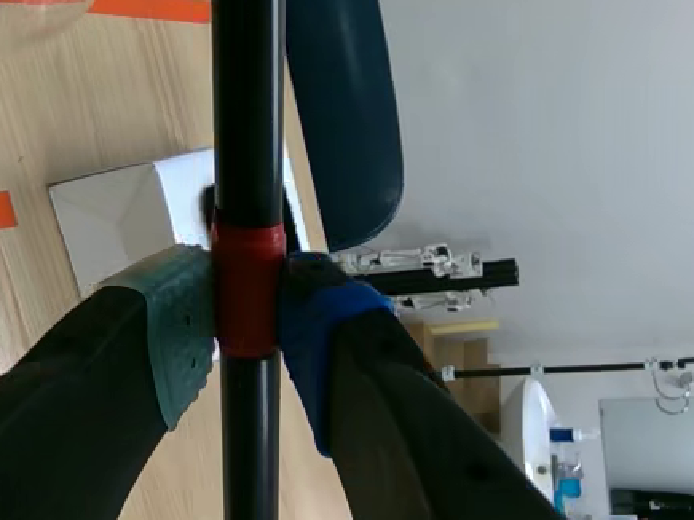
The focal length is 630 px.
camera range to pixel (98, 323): 0.09 m.
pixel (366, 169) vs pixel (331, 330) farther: Pixel (366, 169).
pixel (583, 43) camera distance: 1.36 m.
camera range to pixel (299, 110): 0.69 m.
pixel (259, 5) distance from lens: 0.10 m.
